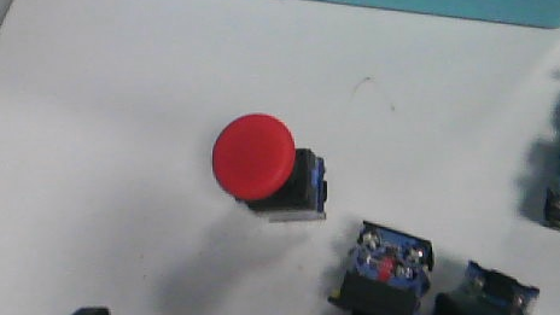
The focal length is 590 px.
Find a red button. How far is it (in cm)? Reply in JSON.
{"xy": [255, 152], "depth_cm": 25.2}
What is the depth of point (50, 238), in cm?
35.0
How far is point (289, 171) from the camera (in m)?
0.25
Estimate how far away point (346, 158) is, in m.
0.31
